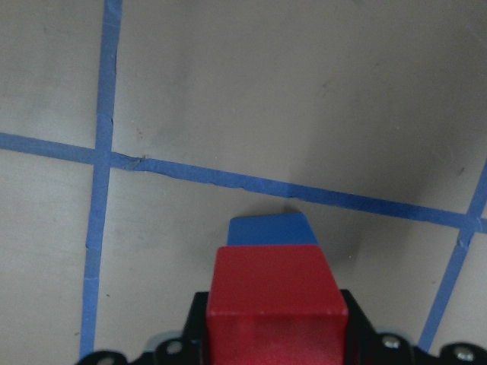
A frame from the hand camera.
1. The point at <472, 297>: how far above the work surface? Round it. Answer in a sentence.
It's 0 centimetres up.
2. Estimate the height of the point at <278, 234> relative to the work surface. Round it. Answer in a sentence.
It's 3 centimetres up.
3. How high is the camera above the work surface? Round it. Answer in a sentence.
It's 21 centimetres up.
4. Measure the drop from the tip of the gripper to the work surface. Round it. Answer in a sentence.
The drop is 7 centimetres.
